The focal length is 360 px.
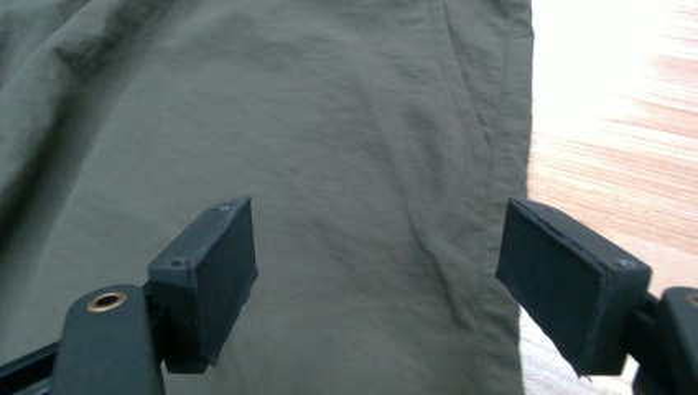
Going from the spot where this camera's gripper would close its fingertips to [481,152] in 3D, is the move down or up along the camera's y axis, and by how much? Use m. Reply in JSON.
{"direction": "up", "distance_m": 0.026}

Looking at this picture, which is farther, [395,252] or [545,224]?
[395,252]

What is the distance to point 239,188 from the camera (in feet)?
0.519

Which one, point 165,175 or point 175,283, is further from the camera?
point 165,175

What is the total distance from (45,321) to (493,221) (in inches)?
7.00

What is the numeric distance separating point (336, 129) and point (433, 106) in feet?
0.151

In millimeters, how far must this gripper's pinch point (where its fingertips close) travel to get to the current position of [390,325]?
41

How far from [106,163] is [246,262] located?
119 millimetres

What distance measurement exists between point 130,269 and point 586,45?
23.4 cm

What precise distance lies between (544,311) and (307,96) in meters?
0.140

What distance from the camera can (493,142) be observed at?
15.3 cm

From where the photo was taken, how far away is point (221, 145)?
0.170m

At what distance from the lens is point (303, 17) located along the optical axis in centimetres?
20.6

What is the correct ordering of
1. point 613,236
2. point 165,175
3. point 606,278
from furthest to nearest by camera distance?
point 165,175 → point 613,236 → point 606,278

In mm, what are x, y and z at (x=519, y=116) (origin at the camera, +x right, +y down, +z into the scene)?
(75, -36, 157)

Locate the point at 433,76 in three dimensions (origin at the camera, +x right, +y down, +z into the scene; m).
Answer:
(0.041, -0.058, 0.173)

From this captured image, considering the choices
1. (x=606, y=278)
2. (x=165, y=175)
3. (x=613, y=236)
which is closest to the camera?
(x=606, y=278)

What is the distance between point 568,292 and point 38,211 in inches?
7.88

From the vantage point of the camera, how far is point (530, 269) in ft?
0.278

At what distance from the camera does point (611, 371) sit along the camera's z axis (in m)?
0.069

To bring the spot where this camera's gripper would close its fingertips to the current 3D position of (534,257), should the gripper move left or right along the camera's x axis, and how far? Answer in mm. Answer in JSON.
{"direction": "right", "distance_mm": 35}

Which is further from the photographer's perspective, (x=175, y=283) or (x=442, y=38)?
(x=442, y=38)

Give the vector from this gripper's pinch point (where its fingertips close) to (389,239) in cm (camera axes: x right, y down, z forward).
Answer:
(0.7, 1.0, 2.8)

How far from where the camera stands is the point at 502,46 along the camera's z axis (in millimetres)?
175

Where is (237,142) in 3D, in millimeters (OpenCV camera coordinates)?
(-52, -26, 170)

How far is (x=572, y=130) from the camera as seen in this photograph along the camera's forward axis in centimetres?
15.5

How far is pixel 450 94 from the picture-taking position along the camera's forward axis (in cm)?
16.6
